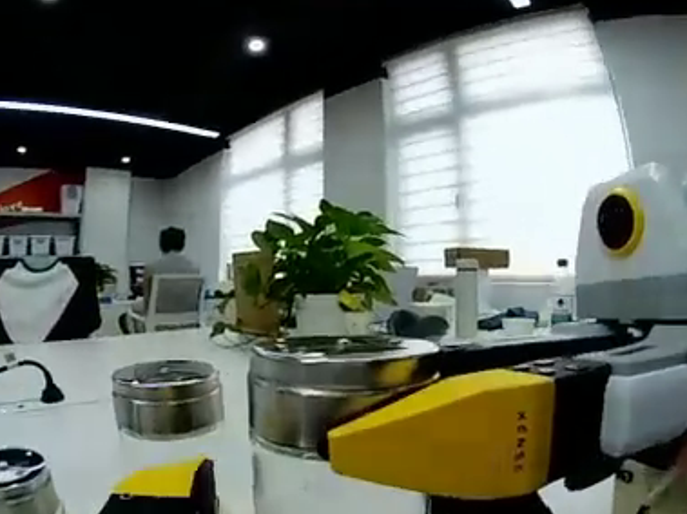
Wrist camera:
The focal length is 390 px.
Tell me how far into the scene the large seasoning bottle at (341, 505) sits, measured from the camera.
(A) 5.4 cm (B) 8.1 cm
B
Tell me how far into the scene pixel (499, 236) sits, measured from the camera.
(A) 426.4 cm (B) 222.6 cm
B
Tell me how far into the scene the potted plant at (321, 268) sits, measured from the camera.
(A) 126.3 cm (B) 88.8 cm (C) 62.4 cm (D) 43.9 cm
B
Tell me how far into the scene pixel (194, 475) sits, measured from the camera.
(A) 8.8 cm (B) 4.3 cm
A
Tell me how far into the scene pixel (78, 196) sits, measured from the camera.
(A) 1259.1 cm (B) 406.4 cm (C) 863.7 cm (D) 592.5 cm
B
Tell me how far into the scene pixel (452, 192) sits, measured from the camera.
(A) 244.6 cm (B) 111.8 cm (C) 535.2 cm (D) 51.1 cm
A
